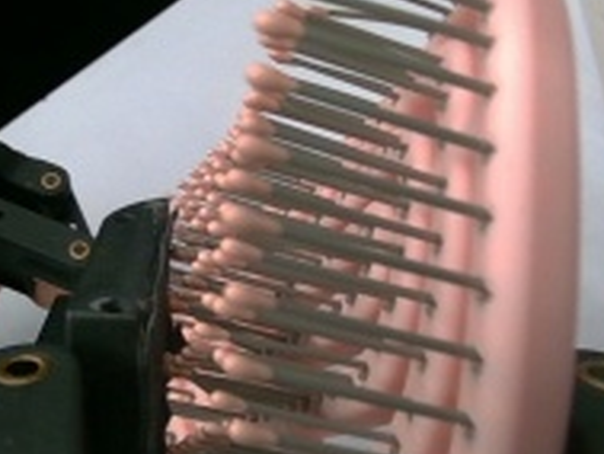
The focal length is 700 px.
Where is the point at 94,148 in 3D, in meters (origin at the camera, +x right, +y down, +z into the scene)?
(-0.119, -0.045, 0.383)

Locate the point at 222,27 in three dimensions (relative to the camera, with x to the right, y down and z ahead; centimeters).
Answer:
(-4.8, -12.0, 41.0)

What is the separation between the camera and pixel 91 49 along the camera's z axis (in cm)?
97.9

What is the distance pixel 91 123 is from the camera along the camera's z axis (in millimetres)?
405

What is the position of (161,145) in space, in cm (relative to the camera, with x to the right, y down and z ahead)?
(-7.4, -4.3, 35.7)

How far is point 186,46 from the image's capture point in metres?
0.41

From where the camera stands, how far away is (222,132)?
13.42 inches

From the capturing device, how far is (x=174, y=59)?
1.344 ft

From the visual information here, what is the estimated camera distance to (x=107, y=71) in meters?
0.44

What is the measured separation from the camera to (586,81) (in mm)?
263

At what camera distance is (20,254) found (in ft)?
0.56

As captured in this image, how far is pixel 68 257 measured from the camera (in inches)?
6.64
